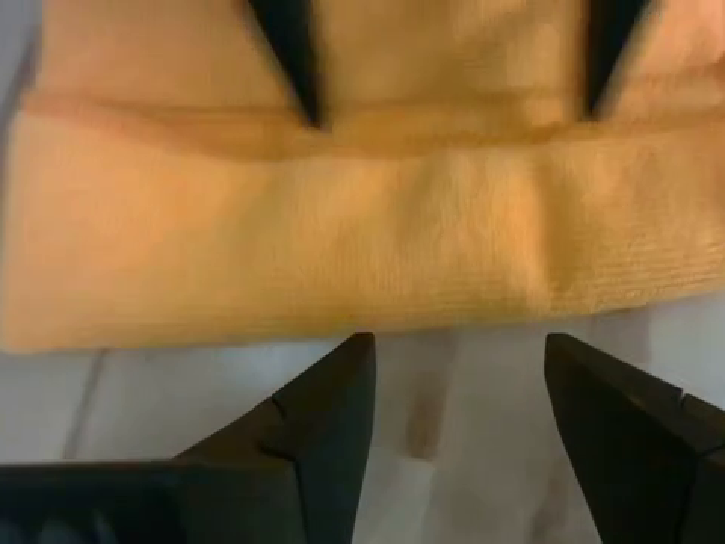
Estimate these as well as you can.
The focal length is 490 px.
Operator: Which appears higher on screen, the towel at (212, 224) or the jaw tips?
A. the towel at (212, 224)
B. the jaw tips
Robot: A.
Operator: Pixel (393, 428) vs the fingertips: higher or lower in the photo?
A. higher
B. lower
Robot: B.
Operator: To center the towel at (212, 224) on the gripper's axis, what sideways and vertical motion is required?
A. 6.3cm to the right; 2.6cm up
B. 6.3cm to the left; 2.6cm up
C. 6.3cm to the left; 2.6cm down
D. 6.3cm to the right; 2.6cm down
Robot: B.
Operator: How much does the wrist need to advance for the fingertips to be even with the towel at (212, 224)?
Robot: 1.8cm
